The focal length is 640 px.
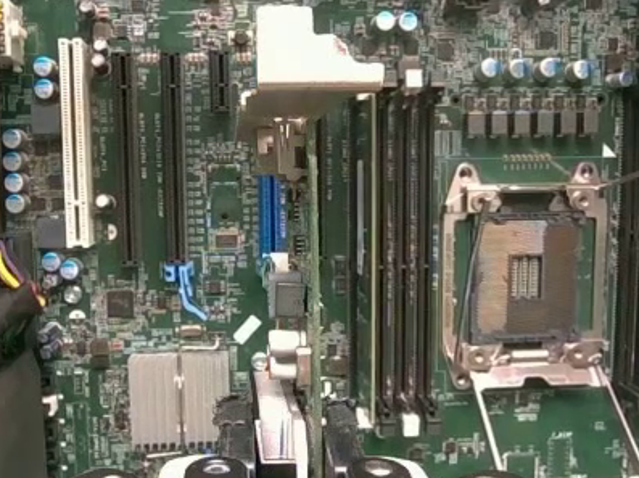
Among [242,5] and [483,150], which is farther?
[483,150]

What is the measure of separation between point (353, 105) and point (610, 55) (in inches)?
4.68

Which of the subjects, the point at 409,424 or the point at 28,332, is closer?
the point at 28,332

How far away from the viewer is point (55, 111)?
0.837 feet

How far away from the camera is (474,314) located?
29.6 centimetres

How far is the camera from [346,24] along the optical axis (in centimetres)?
27.7

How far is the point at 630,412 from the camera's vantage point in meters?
0.316

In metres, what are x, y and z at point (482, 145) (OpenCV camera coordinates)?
(0.072, -0.042, 0.291)

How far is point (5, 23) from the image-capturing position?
0.765 ft

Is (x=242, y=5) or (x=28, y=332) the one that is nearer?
(x=28, y=332)

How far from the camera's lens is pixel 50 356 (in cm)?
26.9

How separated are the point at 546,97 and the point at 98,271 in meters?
0.213

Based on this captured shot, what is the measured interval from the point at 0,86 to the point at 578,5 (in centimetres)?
25.5

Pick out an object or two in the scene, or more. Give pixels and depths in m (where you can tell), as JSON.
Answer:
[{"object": "empty CPU socket", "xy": [523, 269], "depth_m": 0.298}, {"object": "gpu", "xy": [295, 374]}]

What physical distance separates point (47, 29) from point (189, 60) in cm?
6.1

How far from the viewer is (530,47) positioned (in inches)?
11.45

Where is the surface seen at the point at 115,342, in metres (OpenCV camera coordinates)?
(-0.091, 0.046, 0.273)

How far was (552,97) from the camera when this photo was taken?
11.58 inches
